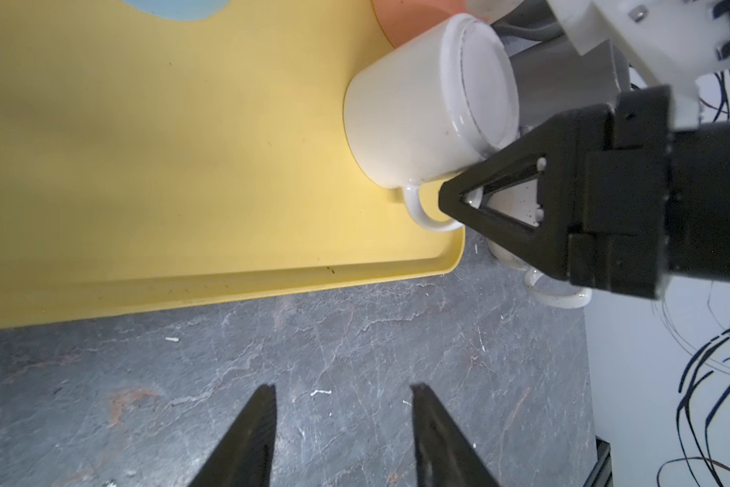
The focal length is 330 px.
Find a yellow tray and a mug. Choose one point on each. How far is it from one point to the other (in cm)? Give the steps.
Yellow tray: at (117, 163), depth ~ 13.5 cm
Mug: at (431, 104), depth ~ 17.6 cm
Offset in the image plane ~ 14.4 cm
Depth offset = 17.6 - 13.5 = 4.1 cm
Straight-line distance = sqrt(offset in the image plane**2 + depth offset**2) = sqrt(14.4**2 + 4.1**2) = 15.0 cm
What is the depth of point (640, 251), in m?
0.11
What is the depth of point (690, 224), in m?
0.12
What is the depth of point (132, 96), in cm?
14.0
